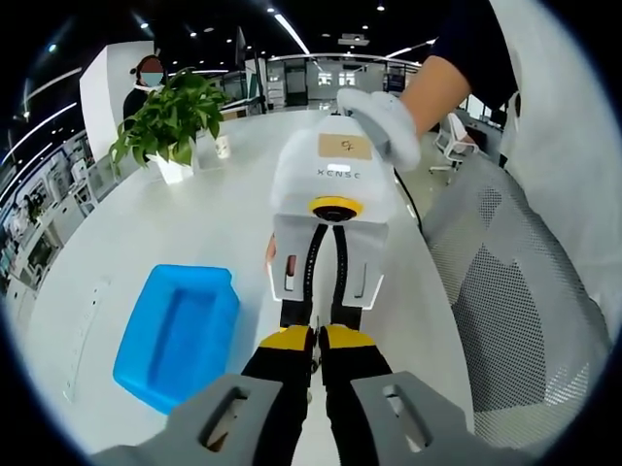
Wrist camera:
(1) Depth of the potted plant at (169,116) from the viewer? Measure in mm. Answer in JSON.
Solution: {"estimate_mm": 338}
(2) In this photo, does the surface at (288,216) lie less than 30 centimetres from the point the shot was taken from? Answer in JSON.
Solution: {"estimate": true}
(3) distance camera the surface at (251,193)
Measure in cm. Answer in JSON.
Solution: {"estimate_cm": 42.6}
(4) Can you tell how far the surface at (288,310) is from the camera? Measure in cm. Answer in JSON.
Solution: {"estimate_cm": 14.3}
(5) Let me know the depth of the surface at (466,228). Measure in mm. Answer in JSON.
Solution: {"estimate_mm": 239}
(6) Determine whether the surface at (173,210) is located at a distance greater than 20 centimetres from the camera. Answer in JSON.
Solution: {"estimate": true}
